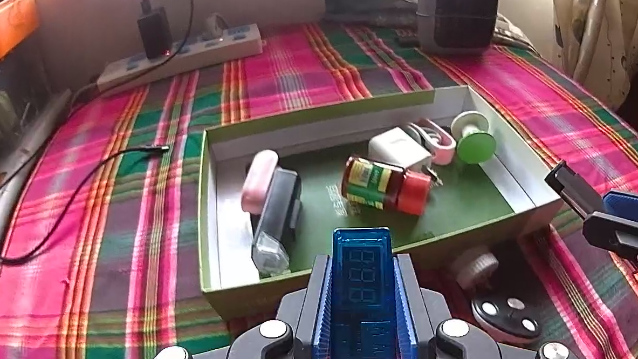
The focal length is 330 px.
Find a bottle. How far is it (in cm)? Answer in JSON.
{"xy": [382, 185], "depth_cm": 21.3}
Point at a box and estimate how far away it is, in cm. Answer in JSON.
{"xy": [495, 200], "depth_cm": 24.2}
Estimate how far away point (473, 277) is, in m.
0.18
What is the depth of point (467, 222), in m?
0.23
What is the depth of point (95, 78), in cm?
41.5
